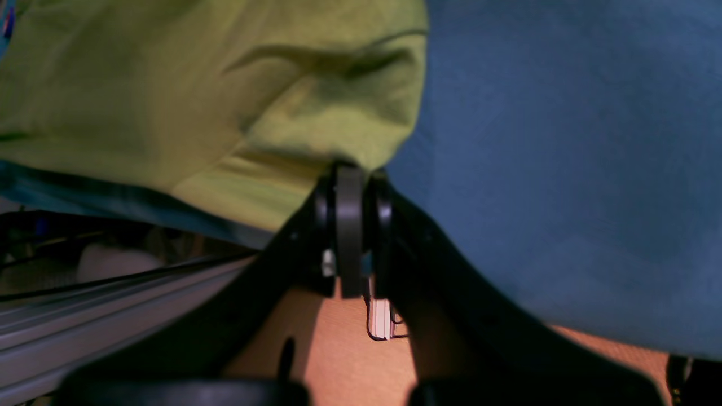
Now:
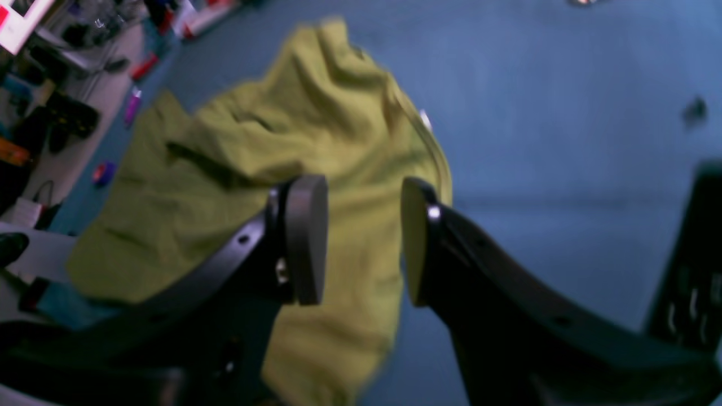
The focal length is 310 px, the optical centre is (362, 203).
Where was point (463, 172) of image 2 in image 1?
out of view
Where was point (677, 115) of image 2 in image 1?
out of view
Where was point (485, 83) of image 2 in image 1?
out of view
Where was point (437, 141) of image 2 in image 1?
out of view
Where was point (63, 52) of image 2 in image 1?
out of view
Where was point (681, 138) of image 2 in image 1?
out of view
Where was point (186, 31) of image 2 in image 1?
out of view
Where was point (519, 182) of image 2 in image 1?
out of view
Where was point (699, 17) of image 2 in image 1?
out of view
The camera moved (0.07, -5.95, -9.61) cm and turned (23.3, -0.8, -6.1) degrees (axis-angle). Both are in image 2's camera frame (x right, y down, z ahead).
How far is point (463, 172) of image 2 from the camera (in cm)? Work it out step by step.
Match in image 1: out of view, so can't triangulate
Estimated depth ≈ 24.5 cm
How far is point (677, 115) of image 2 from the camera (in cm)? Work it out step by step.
Match in image 1: out of view, so can't triangulate
Estimated depth ≈ 19.1 cm
